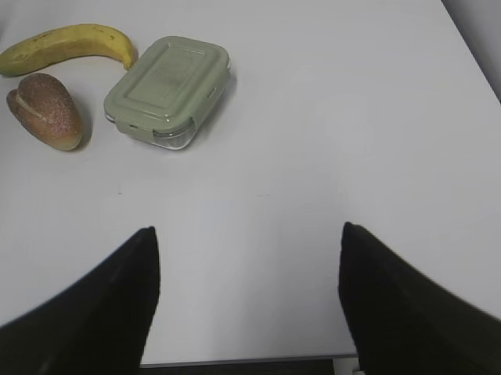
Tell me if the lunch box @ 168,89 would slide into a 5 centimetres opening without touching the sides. No
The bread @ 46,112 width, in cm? 5.9
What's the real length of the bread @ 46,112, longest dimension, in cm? 9.5
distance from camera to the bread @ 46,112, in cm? 40.6
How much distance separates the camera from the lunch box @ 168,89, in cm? 40.4
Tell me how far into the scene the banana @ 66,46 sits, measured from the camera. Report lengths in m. 0.516
